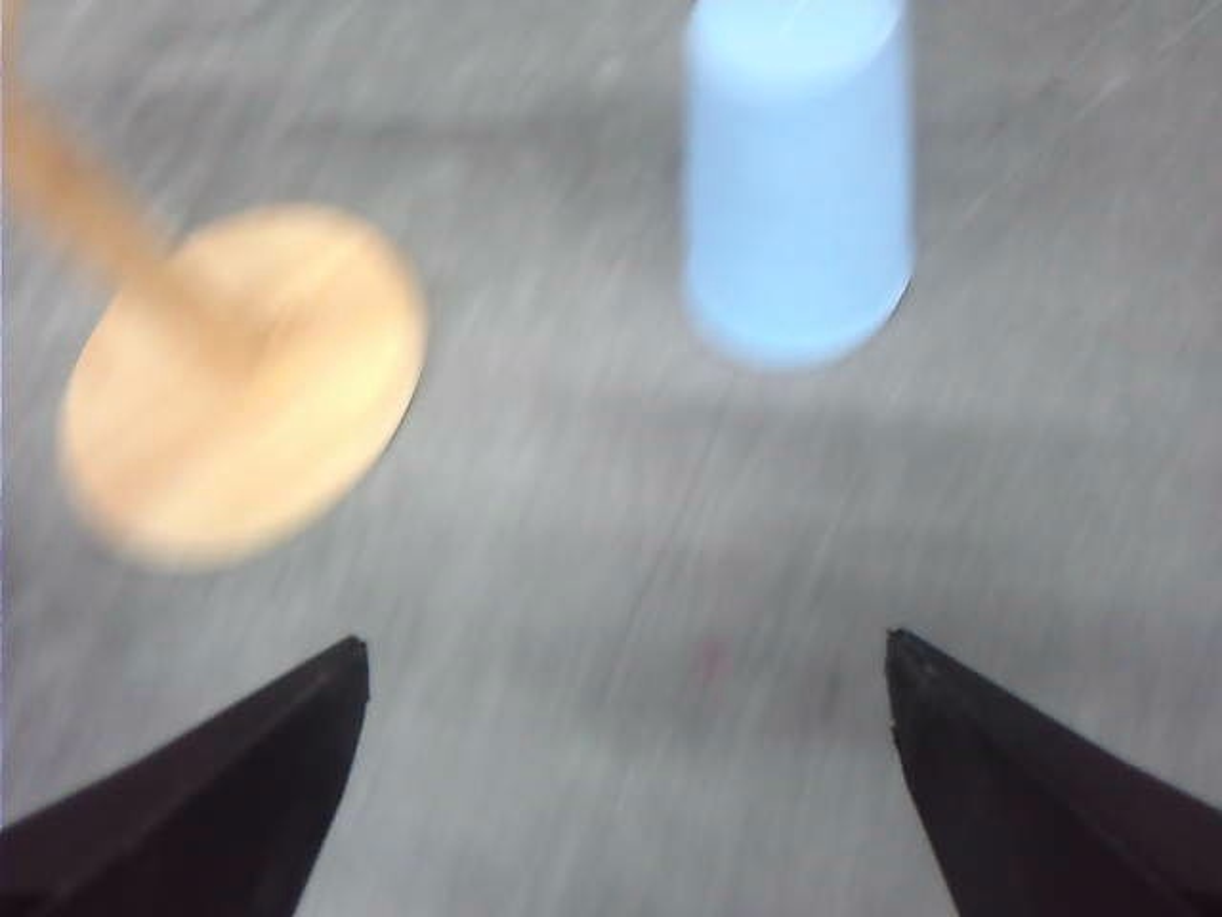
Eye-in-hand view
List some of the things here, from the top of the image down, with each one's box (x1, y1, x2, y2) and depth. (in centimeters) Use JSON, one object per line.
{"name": "blue cup", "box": [684, 0, 915, 369], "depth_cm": 25.5}
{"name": "round wooden paddle", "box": [4, 57, 426, 567], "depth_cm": 33.6}

